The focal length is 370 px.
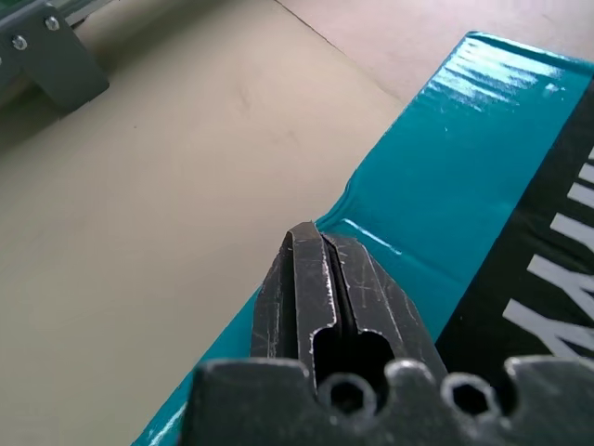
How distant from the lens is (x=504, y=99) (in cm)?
13.4

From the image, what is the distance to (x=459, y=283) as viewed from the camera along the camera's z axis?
10.4cm

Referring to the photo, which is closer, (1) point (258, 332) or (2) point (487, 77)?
(1) point (258, 332)

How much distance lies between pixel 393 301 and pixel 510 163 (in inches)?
3.39

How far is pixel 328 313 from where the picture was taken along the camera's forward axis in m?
0.061

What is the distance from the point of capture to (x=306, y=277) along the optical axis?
0.068m

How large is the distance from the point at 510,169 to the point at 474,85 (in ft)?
0.127

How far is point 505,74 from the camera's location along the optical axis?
0.140 m

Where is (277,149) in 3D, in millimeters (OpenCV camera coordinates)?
(-6, -33, 164)

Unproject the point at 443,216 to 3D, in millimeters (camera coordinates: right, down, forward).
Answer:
(46, -2, 113)

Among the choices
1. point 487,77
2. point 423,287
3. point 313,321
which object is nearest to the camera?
point 313,321

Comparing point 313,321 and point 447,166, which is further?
point 447,166

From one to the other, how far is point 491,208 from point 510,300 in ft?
0.095

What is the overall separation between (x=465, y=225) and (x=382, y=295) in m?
0.059

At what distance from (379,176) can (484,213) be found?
1.36 inches

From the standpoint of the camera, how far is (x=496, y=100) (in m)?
0.134

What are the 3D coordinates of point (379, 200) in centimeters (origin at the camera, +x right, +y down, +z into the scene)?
(2.7, -0.7, 11.7)

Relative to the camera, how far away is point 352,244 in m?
0.079

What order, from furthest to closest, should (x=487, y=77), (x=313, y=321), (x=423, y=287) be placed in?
(x=487, y=77), (x=423, y=287), (x=313, y=321)

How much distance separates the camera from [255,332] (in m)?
0.064

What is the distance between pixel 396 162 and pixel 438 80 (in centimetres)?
4.5

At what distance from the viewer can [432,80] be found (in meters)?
0.143
